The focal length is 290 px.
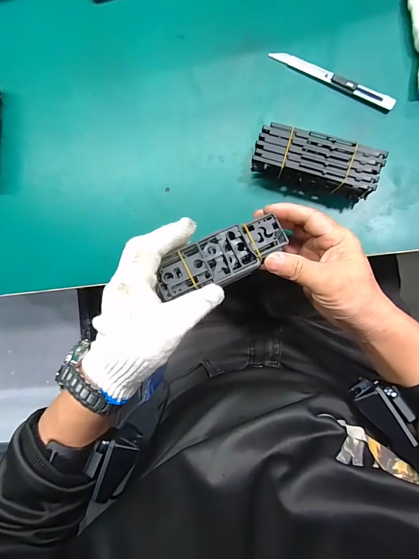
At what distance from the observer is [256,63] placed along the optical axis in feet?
1.163

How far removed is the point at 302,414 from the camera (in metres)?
0.273

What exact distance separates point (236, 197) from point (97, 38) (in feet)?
0.945

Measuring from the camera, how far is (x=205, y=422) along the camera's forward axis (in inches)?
11.92

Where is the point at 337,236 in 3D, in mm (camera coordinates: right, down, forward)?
(120, -40, 275)

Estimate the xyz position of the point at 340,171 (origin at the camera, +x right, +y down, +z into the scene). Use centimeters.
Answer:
(13.1, -10.9, 29.6)

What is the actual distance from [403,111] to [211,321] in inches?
14.57

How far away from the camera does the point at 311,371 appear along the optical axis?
389mm

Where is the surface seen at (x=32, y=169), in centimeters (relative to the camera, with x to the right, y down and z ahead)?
(-23.9, -14.8, 39.9)

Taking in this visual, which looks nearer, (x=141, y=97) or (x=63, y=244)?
(x=141, y=97)

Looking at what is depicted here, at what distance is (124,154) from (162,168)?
57 millimetres

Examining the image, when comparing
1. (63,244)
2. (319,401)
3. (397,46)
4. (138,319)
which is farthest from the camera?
(63,244)

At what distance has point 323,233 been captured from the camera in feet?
0.915

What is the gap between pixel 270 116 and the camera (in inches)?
13.91

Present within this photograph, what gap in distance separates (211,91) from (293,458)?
15.99 inches

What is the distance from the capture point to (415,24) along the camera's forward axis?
31.7 centimetres

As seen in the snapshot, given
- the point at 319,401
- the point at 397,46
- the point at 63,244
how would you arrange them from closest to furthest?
the point at 319,401 → the point at 397,46 → the point at 63,244

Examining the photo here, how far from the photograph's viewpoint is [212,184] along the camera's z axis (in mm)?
358

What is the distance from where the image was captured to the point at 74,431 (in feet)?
0.856

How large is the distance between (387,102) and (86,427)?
0.455 m

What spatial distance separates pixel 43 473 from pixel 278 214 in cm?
31.3

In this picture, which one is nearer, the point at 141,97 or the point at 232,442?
the point at 232,442

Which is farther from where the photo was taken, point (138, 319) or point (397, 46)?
point (397, 46)
